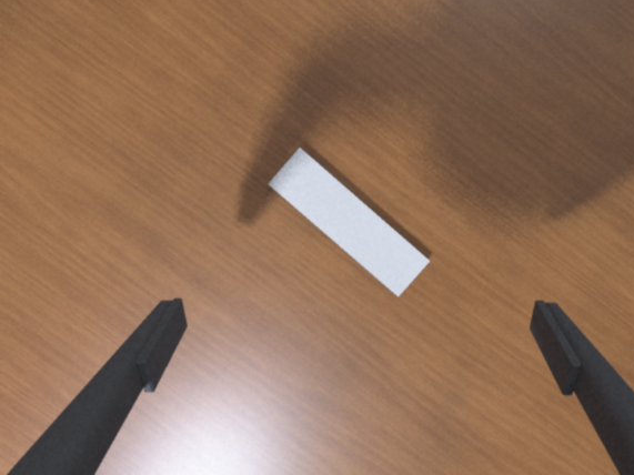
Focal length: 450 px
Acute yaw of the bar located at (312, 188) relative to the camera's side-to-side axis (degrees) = 41 deg
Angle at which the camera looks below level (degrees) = 82 deg
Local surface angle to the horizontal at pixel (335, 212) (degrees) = 0 deg
